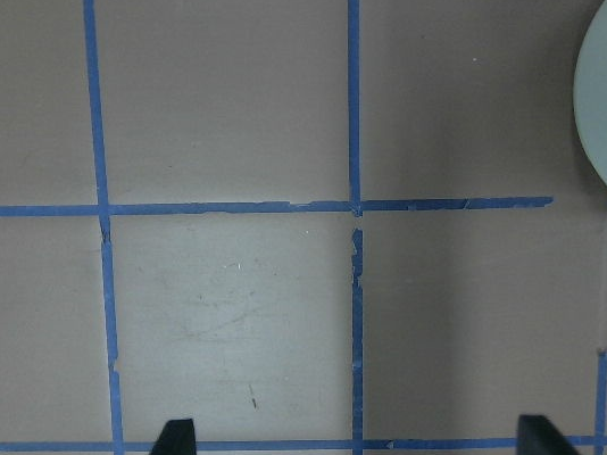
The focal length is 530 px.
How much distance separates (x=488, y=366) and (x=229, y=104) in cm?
35.2

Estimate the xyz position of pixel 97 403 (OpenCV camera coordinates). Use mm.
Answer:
(-205, 175, 522)

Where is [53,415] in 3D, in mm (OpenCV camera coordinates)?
(-249, 188, 525)

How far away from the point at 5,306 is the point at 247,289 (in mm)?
237

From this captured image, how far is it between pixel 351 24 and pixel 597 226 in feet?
0.97

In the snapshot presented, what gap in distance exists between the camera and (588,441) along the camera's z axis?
1.687ft

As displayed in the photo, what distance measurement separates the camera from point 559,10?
0.47 meters

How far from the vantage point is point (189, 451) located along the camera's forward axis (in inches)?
5.44

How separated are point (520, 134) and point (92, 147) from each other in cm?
39.5

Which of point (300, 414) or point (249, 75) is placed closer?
point (249, 75)

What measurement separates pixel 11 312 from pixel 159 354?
0.488 ft

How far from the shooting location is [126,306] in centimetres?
51.0

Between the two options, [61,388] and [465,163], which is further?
[61,388]

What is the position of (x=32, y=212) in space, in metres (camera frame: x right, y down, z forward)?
(-0.257, -0.014, 0.503)

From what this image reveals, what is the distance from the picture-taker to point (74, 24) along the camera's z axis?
484 mm

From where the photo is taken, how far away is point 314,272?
1.647ft

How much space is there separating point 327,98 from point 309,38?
55 millimetres

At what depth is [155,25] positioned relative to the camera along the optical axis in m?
0.48

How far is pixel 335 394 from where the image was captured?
515mm

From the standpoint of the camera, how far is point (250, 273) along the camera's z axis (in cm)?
50.3
